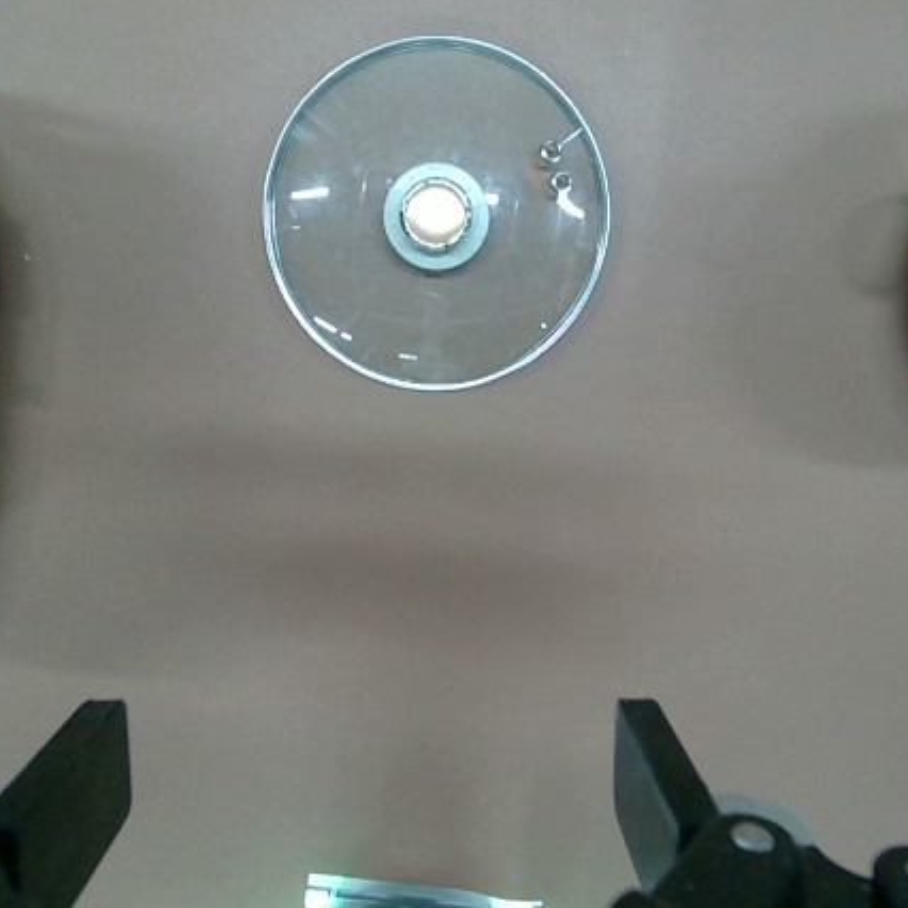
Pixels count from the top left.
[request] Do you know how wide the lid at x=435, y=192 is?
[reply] approximately 239 millimeters
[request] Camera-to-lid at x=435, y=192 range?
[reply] approximately 515 millimeters
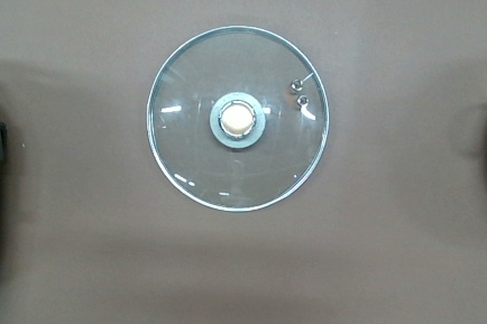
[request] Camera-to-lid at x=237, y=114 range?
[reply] approximately 519 millimeters
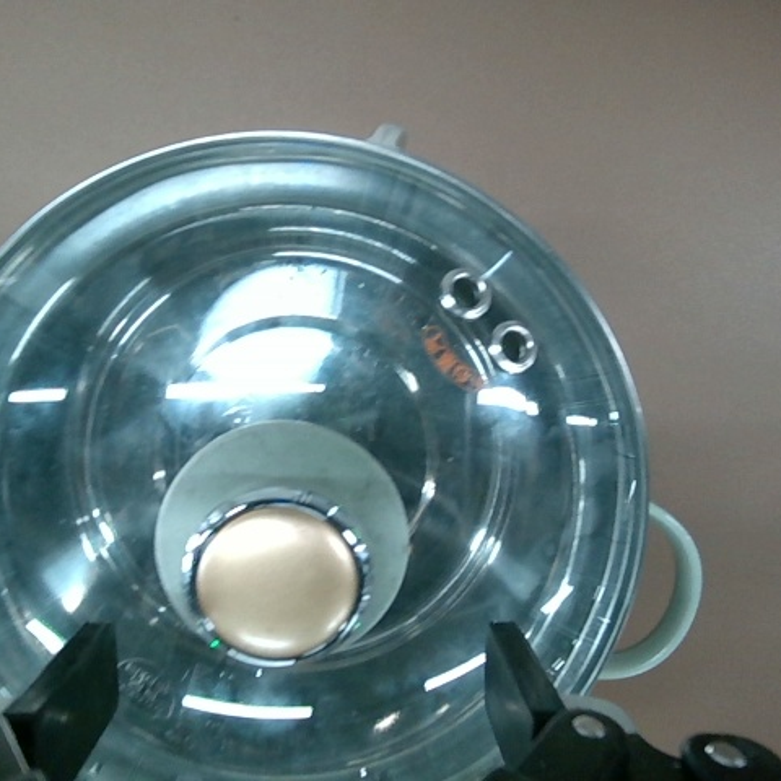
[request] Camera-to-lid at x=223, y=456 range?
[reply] approximately 167 millimeters
